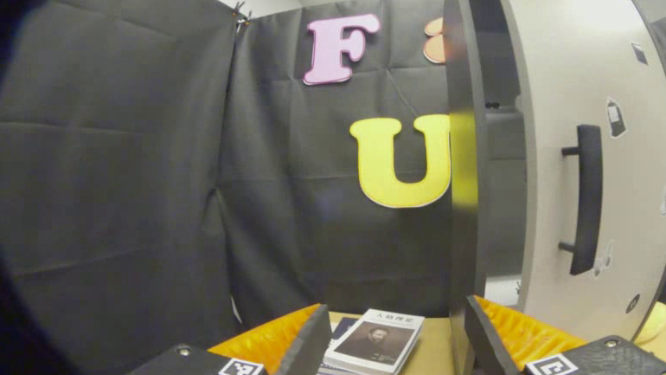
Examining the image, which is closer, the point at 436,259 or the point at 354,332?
the point at 354,332

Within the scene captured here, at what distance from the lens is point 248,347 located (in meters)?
0.10

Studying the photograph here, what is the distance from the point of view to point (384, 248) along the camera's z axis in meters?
0.86

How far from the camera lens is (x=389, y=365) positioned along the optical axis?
0.48 metres

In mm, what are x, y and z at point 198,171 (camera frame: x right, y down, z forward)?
(-482, -53, 899)

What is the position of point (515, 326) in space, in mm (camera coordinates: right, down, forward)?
(81, 79, 95)

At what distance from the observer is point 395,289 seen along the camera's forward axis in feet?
2.85

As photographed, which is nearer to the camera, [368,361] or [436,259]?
[368,361]

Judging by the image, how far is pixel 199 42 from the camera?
2.807 ft

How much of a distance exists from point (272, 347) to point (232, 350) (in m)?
0.02

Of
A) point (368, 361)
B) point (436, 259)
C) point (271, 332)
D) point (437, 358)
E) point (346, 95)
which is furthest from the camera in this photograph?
point (346, 95)

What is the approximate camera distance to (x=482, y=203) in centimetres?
30.8

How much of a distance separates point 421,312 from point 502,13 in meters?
1.05

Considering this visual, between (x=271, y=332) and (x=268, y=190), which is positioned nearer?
(x=271, y=332)

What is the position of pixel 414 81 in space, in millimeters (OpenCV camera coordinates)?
(260, -401, 829)

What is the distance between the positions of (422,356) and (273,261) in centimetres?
62.4

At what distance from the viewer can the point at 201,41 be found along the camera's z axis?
863 mm

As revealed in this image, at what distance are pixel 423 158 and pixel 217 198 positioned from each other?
0.74m

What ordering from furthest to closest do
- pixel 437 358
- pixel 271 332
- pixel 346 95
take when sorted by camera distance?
pixel 346 95
pixel 437 358
pixel 271 332

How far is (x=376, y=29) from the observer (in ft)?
2.87

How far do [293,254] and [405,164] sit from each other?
1.737 feet

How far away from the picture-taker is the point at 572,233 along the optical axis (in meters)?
0.27

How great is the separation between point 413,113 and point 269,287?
88.2 centimetres
